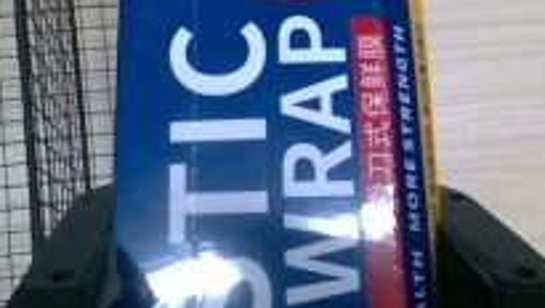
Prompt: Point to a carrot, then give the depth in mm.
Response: can't see any carrot

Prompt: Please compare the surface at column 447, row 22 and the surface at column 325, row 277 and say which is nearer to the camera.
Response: surface at column 325, row 277

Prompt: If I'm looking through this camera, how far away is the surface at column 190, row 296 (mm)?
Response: 80

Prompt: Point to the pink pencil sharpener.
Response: not found

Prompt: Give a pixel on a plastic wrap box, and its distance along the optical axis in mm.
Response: column 275, row 200, 84 millimeters

